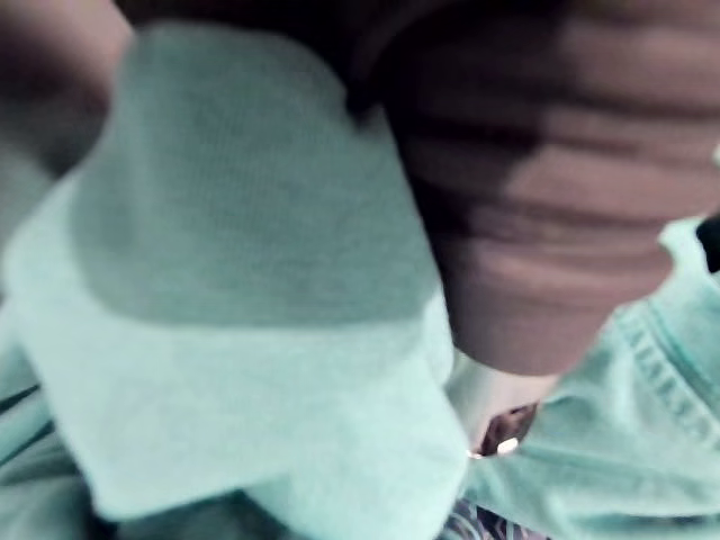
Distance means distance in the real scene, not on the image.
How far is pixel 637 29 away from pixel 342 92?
53mm

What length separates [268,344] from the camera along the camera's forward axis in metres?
0.048

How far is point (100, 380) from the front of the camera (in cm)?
4.7

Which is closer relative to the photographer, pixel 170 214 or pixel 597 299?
pixel 170 214

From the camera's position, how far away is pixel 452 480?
65mm

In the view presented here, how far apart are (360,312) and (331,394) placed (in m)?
0.013

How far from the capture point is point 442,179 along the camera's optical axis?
0.198 feet

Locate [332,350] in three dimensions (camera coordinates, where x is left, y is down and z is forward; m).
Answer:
(0.005, 0.010, 0.049)

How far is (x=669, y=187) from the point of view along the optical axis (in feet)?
0.205

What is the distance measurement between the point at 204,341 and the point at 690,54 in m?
0.096

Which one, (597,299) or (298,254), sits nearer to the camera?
(298,254)

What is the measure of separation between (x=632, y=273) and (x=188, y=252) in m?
0.086

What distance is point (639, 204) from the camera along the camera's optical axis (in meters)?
0.064

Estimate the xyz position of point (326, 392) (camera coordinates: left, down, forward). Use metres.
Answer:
(0.006, 0.016, 0.050)

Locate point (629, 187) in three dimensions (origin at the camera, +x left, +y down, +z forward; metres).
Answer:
(-0.047, -0.017, 0.061)

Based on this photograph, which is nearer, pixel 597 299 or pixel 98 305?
pixel 98 305

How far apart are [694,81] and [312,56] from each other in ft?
0.238

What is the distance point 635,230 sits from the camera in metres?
0.069

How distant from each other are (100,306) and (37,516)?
0.183ft

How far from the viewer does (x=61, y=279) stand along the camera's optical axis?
0.046 meters

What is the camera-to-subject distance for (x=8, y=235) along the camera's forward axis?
0.100 meters
